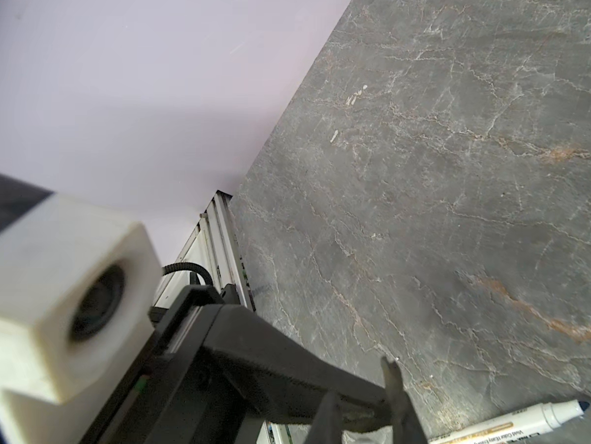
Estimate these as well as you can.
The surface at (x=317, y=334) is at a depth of 35.1 cm.
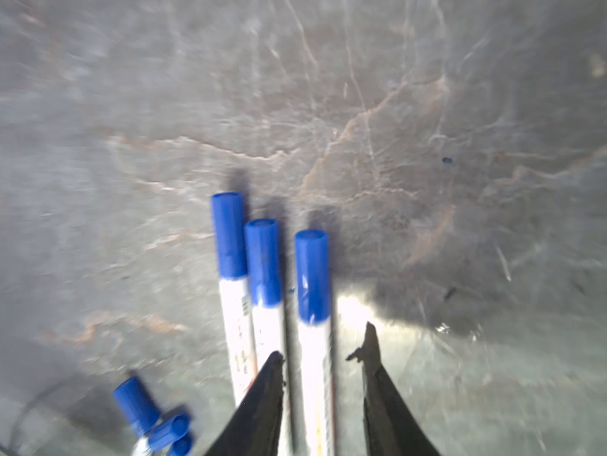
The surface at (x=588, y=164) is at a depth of 6.7 cm.
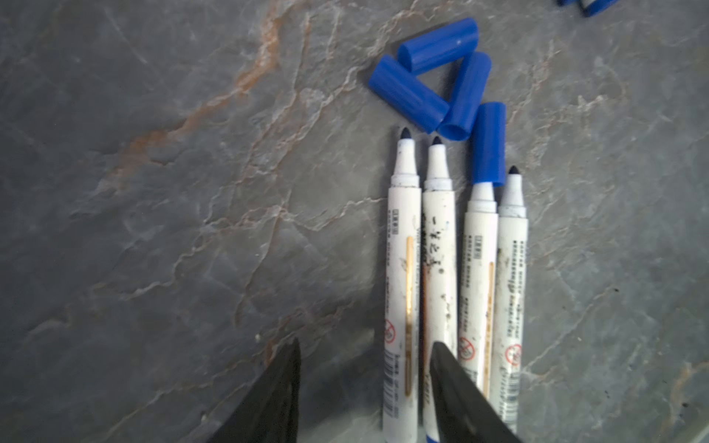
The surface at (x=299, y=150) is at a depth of 10.4 cm.
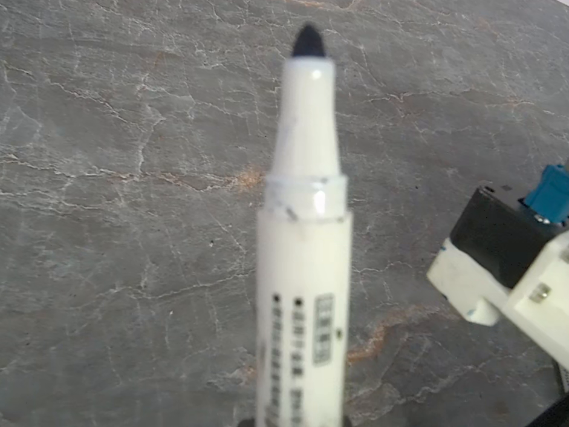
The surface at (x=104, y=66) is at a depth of 25.0 cm.
